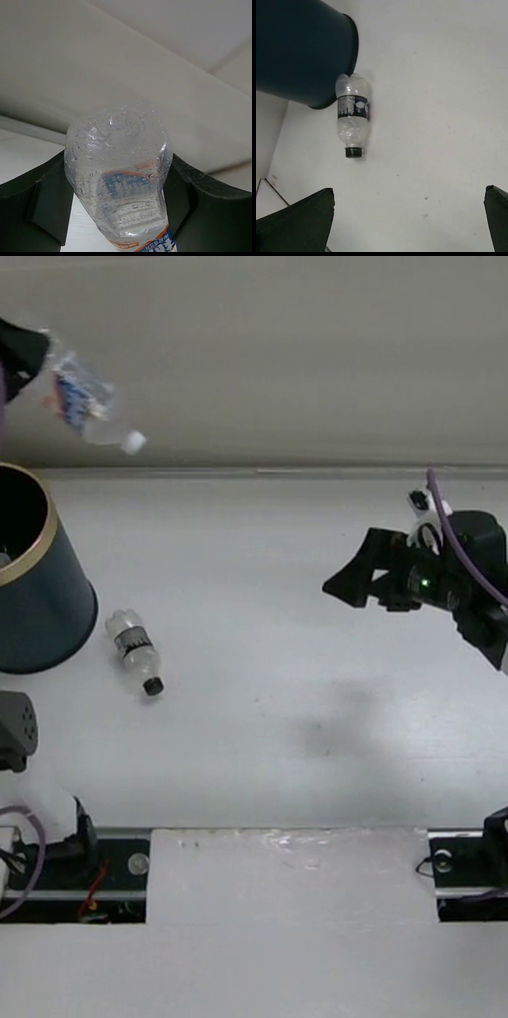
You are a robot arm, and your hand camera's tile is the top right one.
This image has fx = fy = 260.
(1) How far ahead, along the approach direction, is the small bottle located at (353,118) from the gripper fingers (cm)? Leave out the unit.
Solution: 27.0
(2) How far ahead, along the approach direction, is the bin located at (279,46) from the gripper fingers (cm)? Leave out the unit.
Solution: 35.1
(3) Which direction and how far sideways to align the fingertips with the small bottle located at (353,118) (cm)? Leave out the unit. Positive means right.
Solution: -10.9
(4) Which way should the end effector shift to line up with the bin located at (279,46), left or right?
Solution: left
